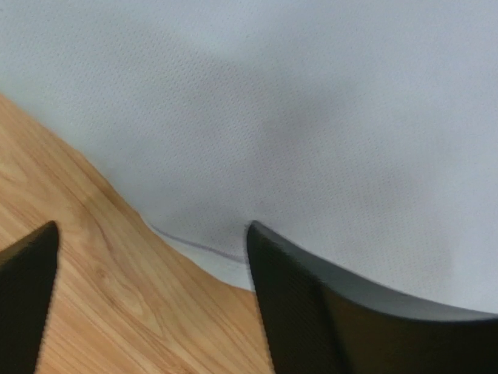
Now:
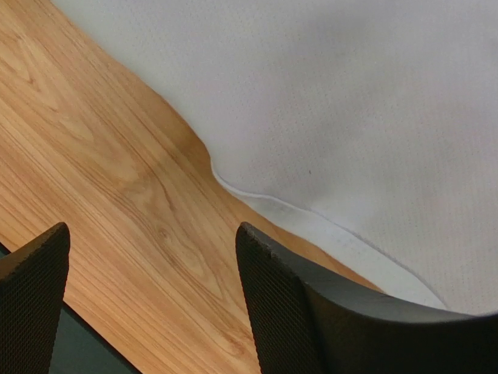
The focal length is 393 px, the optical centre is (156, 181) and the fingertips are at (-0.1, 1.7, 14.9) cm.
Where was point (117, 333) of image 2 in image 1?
out of view
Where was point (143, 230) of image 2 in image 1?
[80, 271]
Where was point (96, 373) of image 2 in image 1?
out of view
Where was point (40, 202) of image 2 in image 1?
out of view
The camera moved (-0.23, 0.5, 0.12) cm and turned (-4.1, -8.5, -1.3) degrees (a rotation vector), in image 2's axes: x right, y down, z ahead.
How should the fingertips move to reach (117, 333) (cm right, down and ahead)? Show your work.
In image 1: out of view, so can't triangulate
Depth by eye ≈ 21.2 cm
Right of the camera = (x - centre x) × depth / focal length = (117 - 156) × 21.2 / 393 = -2.1 cm
Down from the camera = (y - centre y) × depth / focal length = (333 - 181) × 21.2 / 393 = 8.2 cm
From the fingertips = (right, down, depth) - fingertips = (-2.1, 8.2, 21.2) - (-0.1, 1.7, 14.9) = (-2.0, 6.5, 6.3) cm
Would the fingertips close on that exact spot? no
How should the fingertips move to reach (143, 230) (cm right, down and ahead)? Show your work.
In image 1: (80, 271)
Lens distortion: small
Without the rotation = (80, 271) rotated by (4.1, 8.5, 1.3) degrees = (138, 239)
Shift in y = 239 - 230 = 9 px, too small to triangulate
Depth by eye ≈ 18.2 cm
Right of the camera = (x - centre x) × depth / focal length = (143 - 156) × 18.2 / 393 = -0.6 cm
Down from the camera = (y - centre y) × depth / focal length = (230 - 181) × 18.2 / 393 = 2.3 cm
From the fingertips = (right, down, depth) - fingertips = (-0.6, 2.3, 18.2) - (-0.1, 1.7, 14.9) = (-0.5, 0.6, 3.3) cm
Would the fingertips close on that exact spot? no
